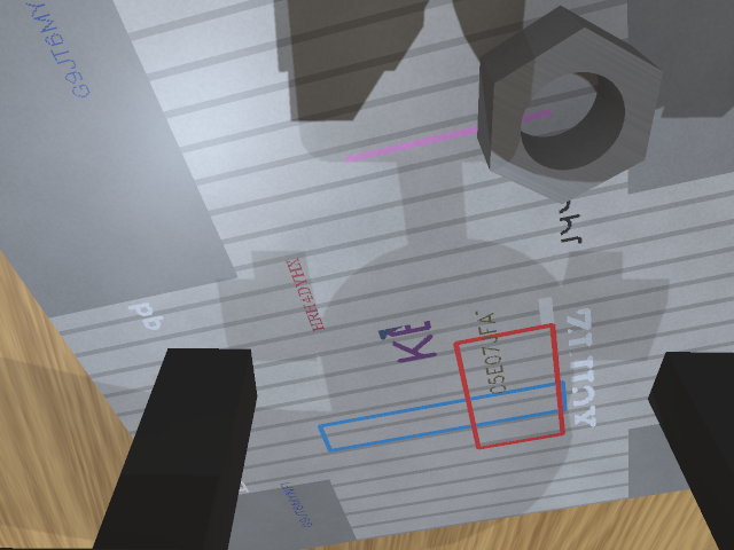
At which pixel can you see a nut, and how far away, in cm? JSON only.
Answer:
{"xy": [594, 136], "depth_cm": 13.6}

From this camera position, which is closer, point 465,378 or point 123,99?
point 123,99

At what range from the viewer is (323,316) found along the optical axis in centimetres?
17.6

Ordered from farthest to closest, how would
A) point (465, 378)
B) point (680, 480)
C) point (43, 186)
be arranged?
point (680, 480)
point (465, 378)
point (43, 186)

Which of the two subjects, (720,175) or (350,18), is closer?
(350,18)

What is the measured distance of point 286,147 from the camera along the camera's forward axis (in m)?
0.147

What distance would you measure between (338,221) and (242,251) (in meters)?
0.026

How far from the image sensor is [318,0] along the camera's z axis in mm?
128

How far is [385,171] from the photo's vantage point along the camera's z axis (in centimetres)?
15.1

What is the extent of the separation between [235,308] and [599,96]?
0.106 meters

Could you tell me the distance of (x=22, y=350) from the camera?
0.604 feet

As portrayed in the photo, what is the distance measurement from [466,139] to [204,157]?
6.1 cm

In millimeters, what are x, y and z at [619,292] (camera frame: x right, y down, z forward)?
(69, 5, 173)

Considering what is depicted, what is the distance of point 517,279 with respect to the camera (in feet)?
0.558

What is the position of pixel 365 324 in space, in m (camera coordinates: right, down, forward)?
(0.000, 0.014, 0.178)

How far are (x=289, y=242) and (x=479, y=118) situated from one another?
0.185 ft

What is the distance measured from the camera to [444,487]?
22.3cm

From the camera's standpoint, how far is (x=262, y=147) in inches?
5.76
